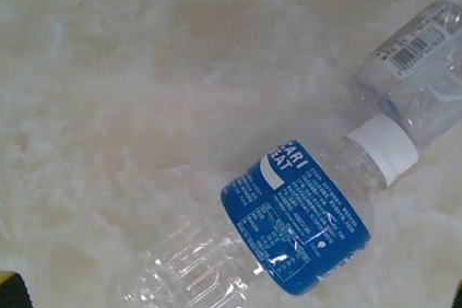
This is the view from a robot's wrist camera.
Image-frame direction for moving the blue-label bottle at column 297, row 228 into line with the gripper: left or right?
left
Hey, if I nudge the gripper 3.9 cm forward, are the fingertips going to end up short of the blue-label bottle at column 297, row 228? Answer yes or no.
yes
